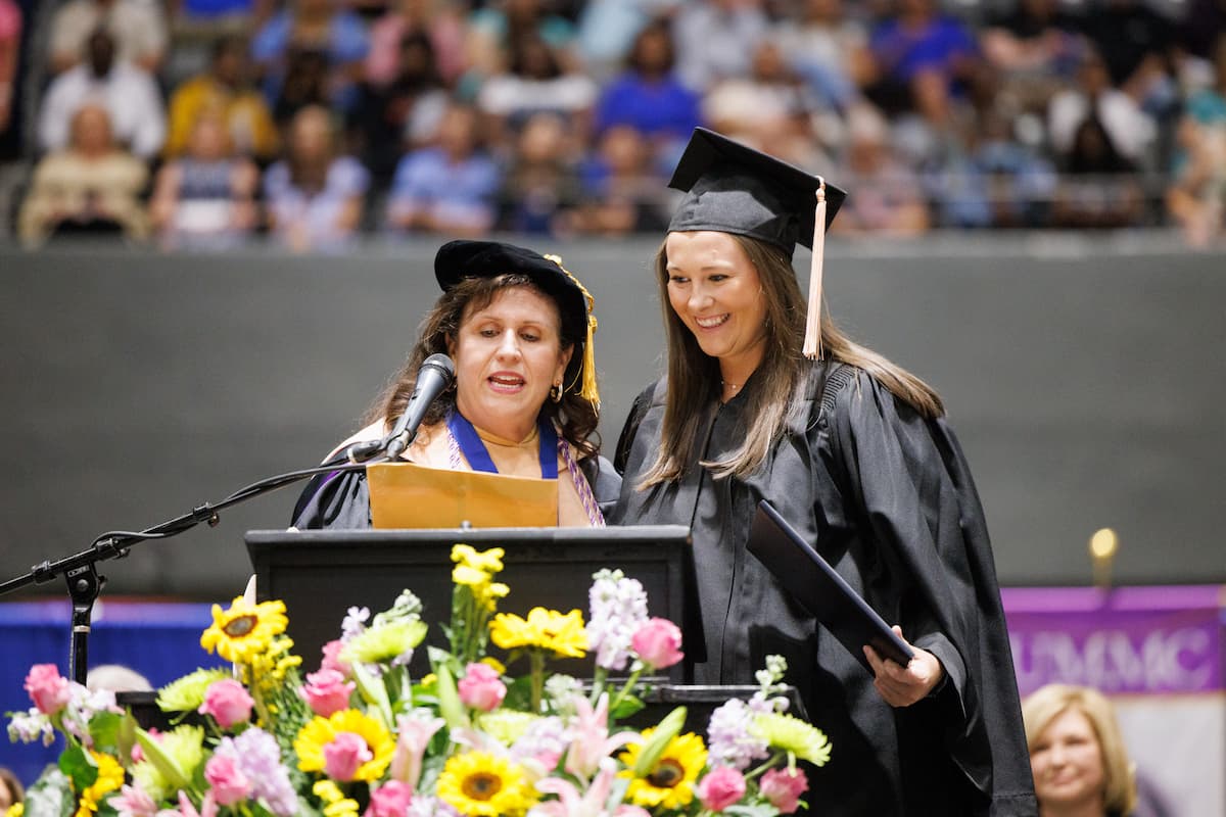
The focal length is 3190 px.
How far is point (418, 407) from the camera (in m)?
5.195
